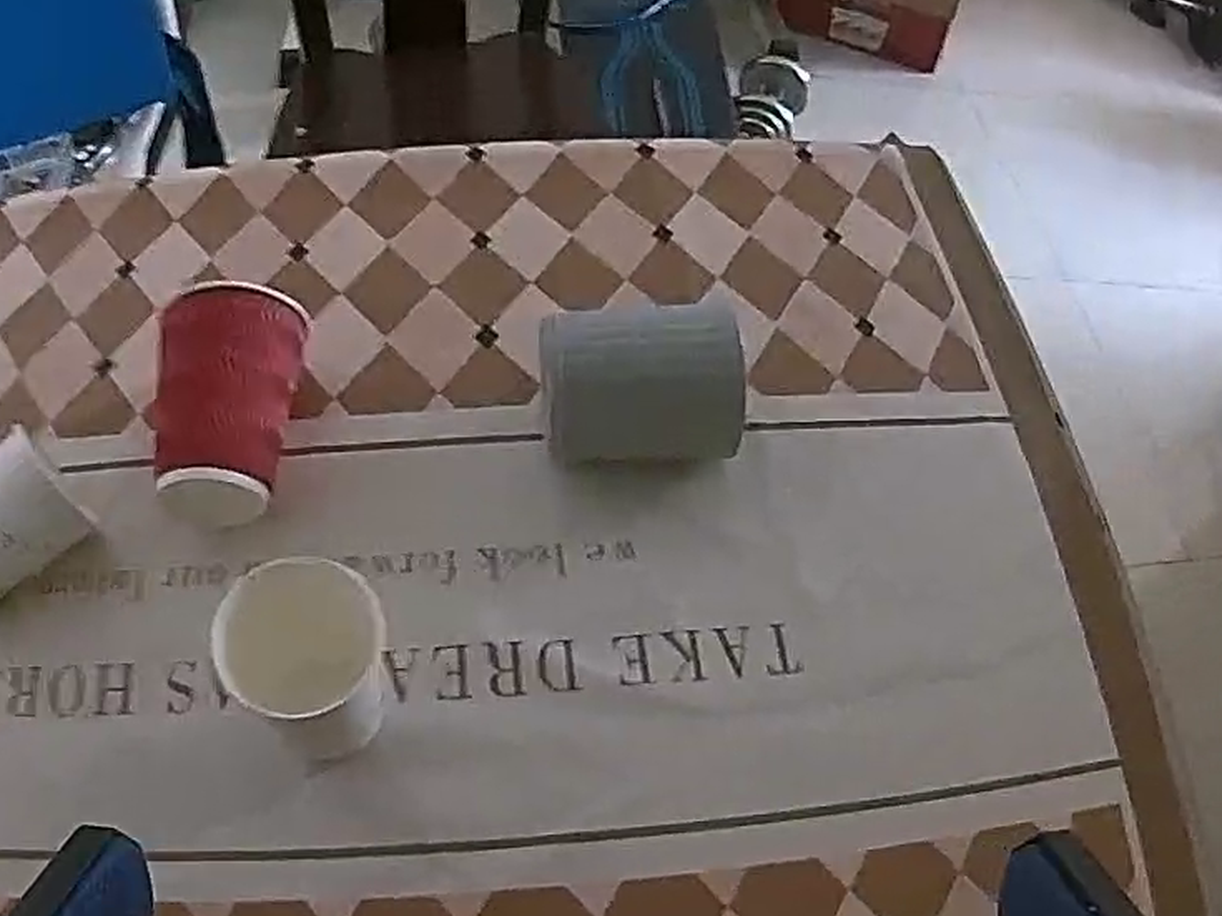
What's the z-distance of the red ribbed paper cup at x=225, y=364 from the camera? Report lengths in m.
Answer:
Approx. 0.509 meters
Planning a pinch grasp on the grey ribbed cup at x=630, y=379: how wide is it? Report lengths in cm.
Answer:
Approx. 10.4 centimeters
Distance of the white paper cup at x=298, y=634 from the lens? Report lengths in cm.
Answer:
Approx. 43.0 centimeters
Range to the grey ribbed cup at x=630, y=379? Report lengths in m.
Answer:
Approx. 0.515 meters
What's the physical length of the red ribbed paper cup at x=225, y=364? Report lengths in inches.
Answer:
Approx. 5.2 inches
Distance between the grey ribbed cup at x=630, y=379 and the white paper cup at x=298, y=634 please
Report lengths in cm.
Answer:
Approx. 20.9 centimeters
